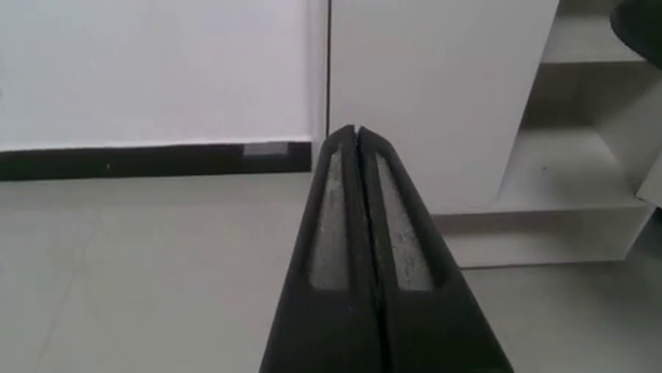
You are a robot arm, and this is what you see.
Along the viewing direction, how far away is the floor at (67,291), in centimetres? 65.8
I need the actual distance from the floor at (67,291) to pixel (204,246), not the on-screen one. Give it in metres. 0.194
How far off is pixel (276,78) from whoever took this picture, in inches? 28.3
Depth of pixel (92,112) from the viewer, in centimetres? 72.5
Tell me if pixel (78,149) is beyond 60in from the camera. no
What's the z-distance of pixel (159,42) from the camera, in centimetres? 66.7
